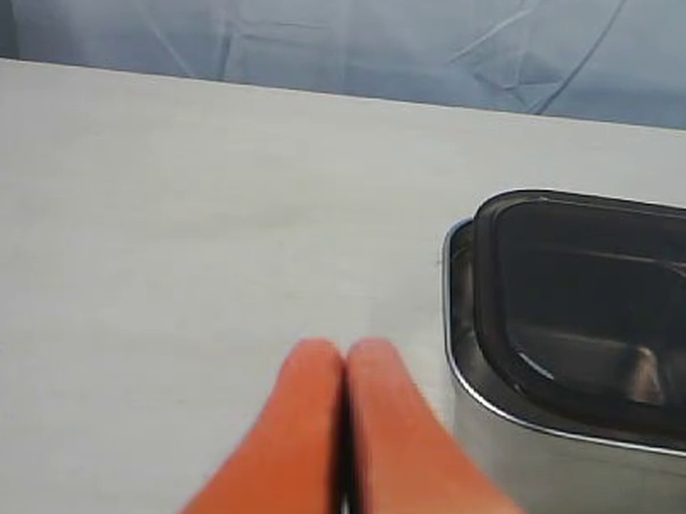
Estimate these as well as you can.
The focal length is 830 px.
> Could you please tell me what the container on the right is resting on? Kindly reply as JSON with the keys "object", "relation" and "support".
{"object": "container", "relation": "on", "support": "pale tabletop"}
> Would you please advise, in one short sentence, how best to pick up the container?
Please hold it firmly by its sides and keep it level, in case the top is loose or there is something inside.
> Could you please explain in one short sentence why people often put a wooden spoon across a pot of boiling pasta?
The spoon can burst rising bubbles and help keep the pot from boiling over.
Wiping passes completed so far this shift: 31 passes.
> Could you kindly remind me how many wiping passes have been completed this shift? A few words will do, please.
31 passes completed.
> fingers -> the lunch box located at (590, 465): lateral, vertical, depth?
90 millimeters right, 129 millimeters down, 146 millimeters forward
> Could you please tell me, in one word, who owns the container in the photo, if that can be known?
Unknown
